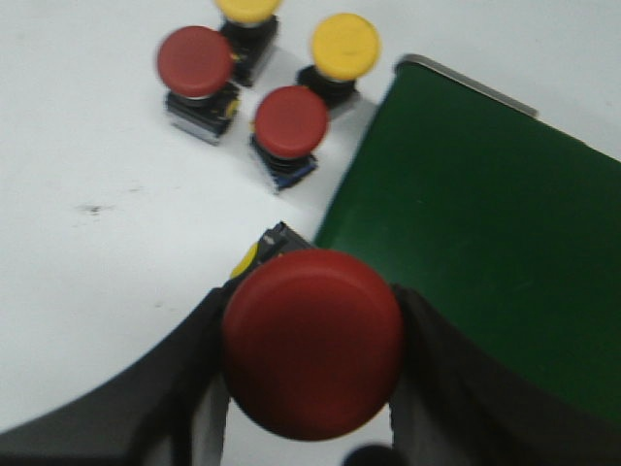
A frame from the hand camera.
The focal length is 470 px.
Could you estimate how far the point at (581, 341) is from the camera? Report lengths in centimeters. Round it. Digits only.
24

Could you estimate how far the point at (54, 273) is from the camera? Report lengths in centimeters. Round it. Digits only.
28

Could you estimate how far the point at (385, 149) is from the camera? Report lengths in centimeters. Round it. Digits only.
25

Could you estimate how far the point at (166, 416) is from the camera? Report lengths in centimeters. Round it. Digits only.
7

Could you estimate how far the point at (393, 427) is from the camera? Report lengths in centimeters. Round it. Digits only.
11

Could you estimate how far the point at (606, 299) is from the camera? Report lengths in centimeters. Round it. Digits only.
24

